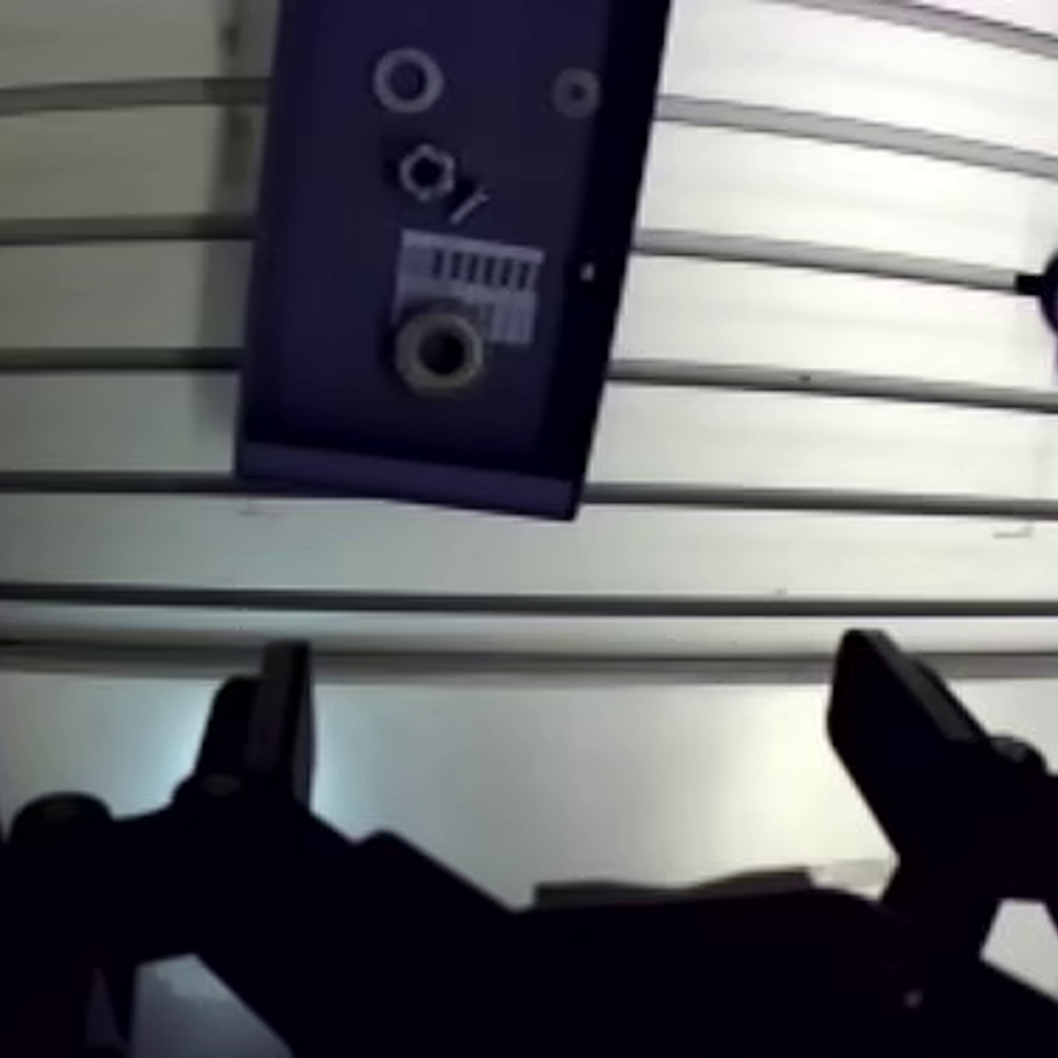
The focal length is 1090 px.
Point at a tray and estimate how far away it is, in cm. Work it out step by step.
Position in the image: (327, 313)
Endpoints: (260, 223), (627, 262)
Size in pixels = √((627 − 260)² + (262 − 223)²) = 369 px
Real size ≈ 12.6 cm
Distance from the camera = focal length × real size / size in pixels = 1090 × 12.6 / 369 = 37.2 cm
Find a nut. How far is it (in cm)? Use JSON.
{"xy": [429, 167], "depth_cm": 35.5}
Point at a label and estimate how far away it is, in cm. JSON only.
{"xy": [476, 277], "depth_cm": 37.5}
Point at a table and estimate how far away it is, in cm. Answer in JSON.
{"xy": [749, 536], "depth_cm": 42.7}
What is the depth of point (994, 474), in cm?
41.3
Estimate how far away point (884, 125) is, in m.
0.36
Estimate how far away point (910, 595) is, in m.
0.44
